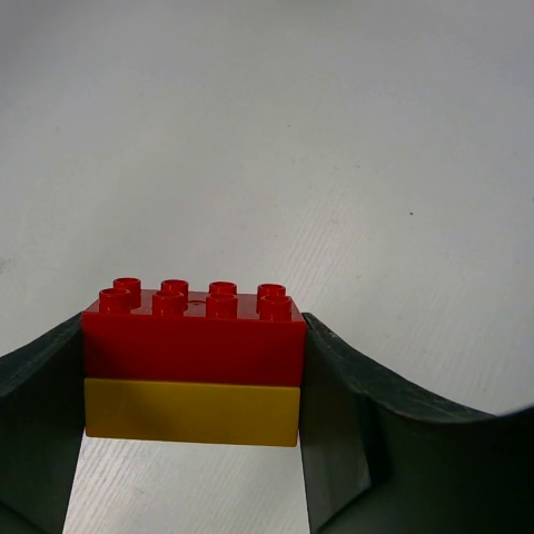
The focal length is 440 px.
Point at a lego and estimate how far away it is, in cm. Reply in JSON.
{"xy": [122, 408], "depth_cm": 12.9}
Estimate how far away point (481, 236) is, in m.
0.317
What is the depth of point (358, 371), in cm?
9.5
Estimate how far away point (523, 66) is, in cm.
36.5
